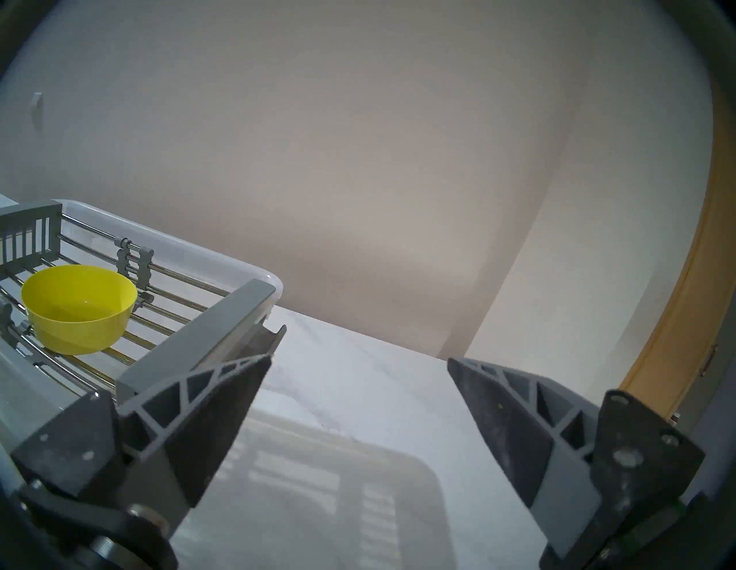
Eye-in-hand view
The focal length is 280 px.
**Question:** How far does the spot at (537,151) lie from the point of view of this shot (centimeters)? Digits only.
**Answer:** 95.1

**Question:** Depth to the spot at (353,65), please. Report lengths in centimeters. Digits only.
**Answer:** 84.1

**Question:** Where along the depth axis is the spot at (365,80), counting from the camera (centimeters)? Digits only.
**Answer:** 85.9

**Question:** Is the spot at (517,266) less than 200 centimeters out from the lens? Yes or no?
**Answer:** yes

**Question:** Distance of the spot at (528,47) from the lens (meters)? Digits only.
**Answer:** 0.821

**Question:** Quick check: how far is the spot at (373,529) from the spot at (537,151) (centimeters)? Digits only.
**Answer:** 120.4

